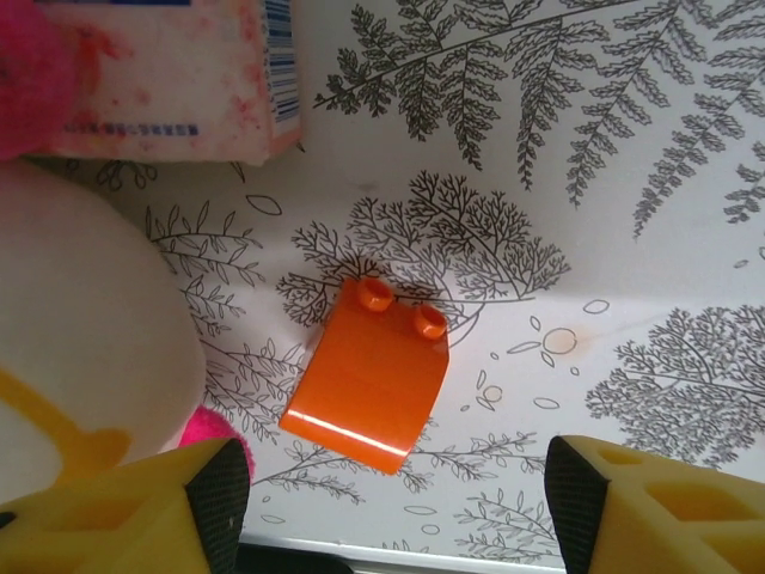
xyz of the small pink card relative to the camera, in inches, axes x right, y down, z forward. (-1.5, -1.4, 3.1)
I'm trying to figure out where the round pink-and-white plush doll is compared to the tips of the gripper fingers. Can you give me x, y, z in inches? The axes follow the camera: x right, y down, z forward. (-2.2, -0.9, -0.5)
